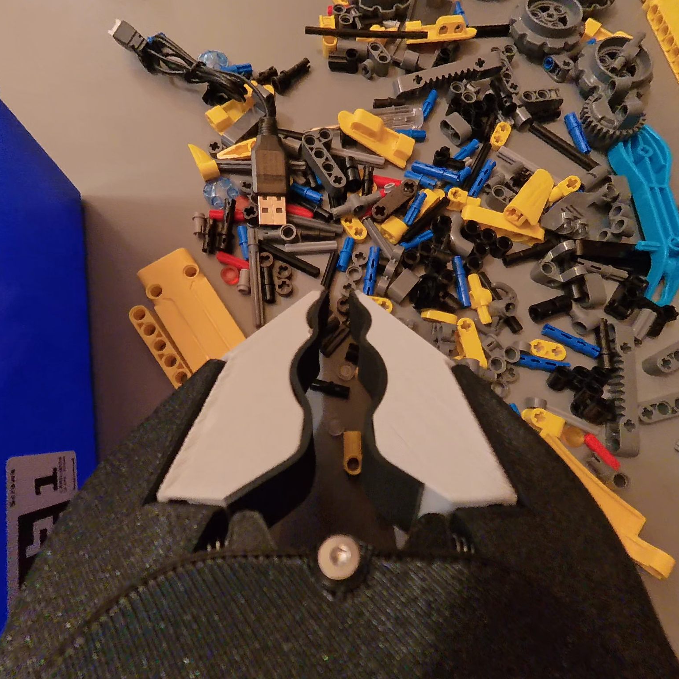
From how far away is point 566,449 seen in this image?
0.459 ft

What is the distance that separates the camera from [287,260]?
15.8 centimetres

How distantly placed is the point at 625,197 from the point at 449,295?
0.318ft

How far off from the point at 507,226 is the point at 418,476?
137 millimetres

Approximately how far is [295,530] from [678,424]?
0.17 m

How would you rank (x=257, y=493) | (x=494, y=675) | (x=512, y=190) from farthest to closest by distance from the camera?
(x=512, y=190)
(x=257, y=493)
(x=494, y=675)

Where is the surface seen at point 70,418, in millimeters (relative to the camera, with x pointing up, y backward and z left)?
(-27, -126, 93)

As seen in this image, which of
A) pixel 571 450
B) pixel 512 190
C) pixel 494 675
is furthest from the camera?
pixel 512 190

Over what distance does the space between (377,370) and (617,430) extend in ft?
0.38

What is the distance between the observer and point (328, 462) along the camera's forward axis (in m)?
0.14

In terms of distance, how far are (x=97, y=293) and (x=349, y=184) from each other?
0.399 feet

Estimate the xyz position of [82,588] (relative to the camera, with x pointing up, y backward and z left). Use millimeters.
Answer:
(-36, -53, 37)

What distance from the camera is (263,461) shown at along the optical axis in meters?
0.07

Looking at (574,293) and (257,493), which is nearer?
(257,493)

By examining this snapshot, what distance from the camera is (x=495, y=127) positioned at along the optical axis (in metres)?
0.18

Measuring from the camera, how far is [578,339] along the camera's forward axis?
15.3cm

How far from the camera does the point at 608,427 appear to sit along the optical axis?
5.81 inches

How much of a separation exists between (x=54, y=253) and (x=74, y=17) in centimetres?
15.6

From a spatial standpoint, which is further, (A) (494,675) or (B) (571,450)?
(B) (571,450)

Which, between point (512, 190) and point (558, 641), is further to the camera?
point (512, 190)

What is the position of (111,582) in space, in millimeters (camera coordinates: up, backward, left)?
(-36, -54, 33)

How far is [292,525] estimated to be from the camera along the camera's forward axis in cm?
13.7

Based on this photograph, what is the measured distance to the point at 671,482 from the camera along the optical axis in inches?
5.69
